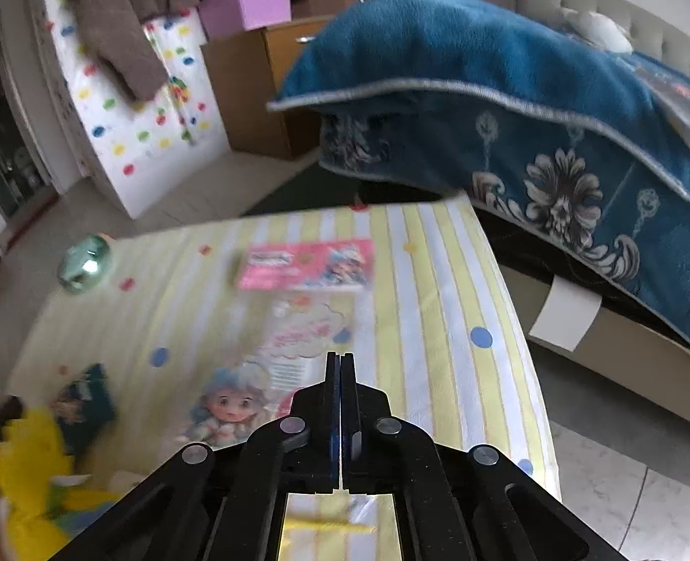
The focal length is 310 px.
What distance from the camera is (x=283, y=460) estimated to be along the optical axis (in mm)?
68

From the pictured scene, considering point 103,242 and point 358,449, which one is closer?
point 358,449

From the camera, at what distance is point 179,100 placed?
1.022 metres

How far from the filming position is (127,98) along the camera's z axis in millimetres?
828

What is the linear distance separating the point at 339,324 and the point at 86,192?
90.36 inches

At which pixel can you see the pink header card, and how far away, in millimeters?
[308,265], 208 millimeters

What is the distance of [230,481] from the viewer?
62 millimetres

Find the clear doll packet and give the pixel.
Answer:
(255, 389)

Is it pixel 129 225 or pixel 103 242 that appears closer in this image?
pixel 103 242

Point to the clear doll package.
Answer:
(280, 363)

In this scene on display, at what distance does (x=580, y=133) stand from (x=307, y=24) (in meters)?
1.132

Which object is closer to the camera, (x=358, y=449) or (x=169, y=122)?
(x=358, y=449)

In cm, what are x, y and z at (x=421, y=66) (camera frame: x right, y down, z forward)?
(6.3, -17.4, 20.5)

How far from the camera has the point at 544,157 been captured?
9.22 inches

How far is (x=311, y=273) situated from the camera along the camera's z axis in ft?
0.666

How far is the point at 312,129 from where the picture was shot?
1183 mm

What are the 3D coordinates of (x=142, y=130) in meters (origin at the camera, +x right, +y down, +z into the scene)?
(-0.813, -0.612, 0.954)

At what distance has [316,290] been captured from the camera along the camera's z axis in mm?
193

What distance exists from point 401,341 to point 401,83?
0.208 m
